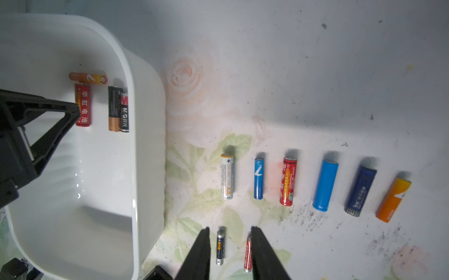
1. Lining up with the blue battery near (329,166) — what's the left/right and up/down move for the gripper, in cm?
Aiming the tool tip at the blue battery near (329,166) without moving forward requires 10.0 cm to the right and 0.0 cm up.
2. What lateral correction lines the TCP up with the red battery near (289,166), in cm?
The lateral move that lines the hand up with the red battery near (289,166) is 6.3 cm to the right.
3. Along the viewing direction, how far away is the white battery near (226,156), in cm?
The camera is separated from the white battery near (226,156) by 17.1 cm.
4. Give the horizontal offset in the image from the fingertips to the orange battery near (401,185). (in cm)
The left-right offset of the orange battery near (401,185) with respect to the end effector is 16.5 cm to the right.
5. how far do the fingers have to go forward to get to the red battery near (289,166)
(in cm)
Along where the gripper points, the separation between its tips and the red battery near (289,166) is 7.2 cm.
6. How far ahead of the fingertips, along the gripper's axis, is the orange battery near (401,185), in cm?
The gripper's remaining advance to be level with the orange battery near (401,185) is 5.6 cm.
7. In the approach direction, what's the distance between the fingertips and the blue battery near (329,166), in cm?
For the fingertips to be even with the blue battery near (329,166), the arm must advance 6.7 cm.
